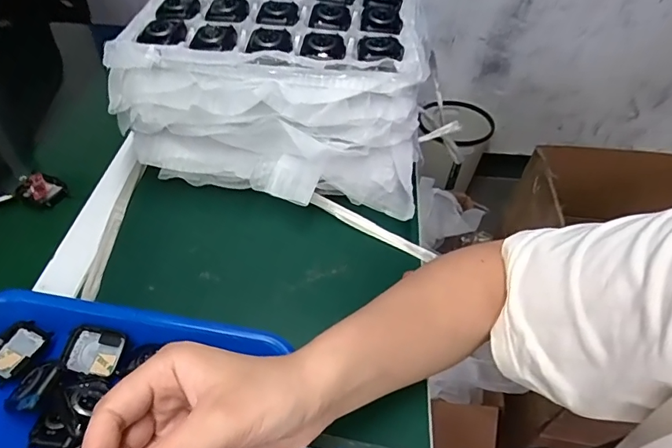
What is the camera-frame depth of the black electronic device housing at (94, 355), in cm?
33.2
